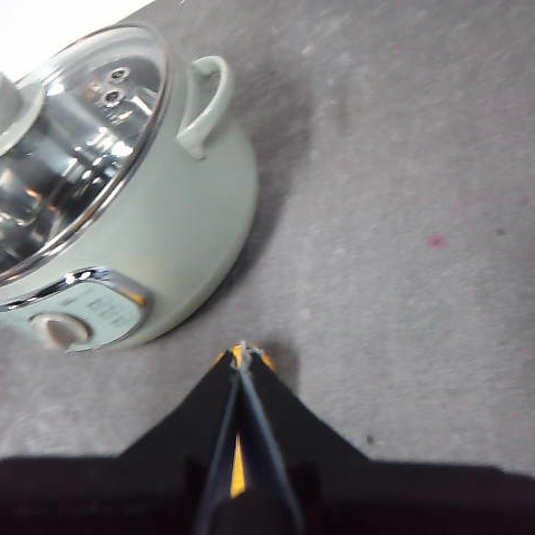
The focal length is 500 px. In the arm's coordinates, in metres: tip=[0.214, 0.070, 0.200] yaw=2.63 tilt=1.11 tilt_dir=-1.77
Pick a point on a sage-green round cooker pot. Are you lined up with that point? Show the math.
Sage-green round cooker pot: at (96, 211)
Going straight down, the gripper lands at: (437, 524)
Offset right in the picture ~ -0.134 m
Offset up in the picture ~ 0.159 m
Picture right, in the arm's axes = (cos(yaw), sin(yaw)) = (cos(2.63), sin(2.63)) = (-0.872, 0.490)
Picture up, in the arm's axes = (-sin(yaw), cos(yaw)) = (-0.490, -0.872)
Move = offset right * picture right + offset up * picture up = -0.134 * (-0.872, 0.490) + 0.159 * (-0.490, -0.872) = (0.039, -0.204) m
Target = tip + move = (0.214, 0.070) + (0.039, -0.204) = (0.253, -0.134) m
Distance to move = sqrt(0.039**2 + (-0.204)**2) = 0.208 m
Lined up (within 0.02 m)? 0.208 >= 0.02, so no
